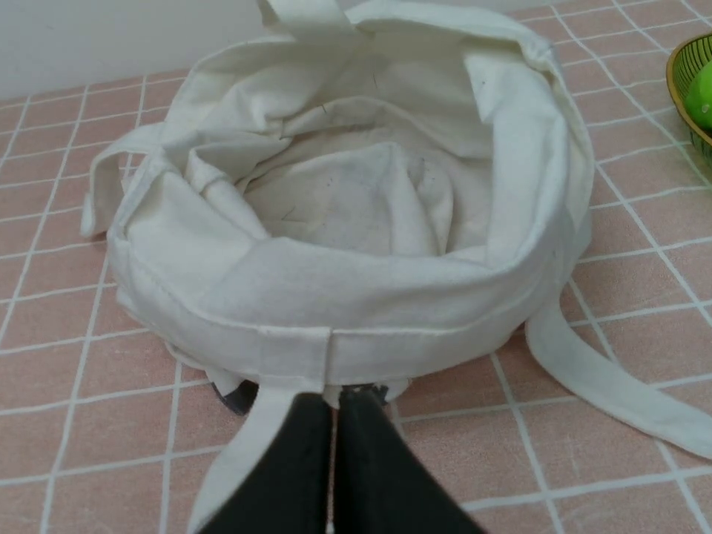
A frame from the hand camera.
Input: Checking: how far is the spot at (451, 212) from my camera right now? In centimetres, please. Roughly is fine. Leave out the unit.
Output: 34
Input: How far from the camera would you say the spot at (487, 376) is? In centimetres, please. Roughly is fine. Leave out the unit.
Output: 29
Input: closer to camera: the spot at (647, 203) or the spot at (601, 303)?
Output: spot at (601, 303)
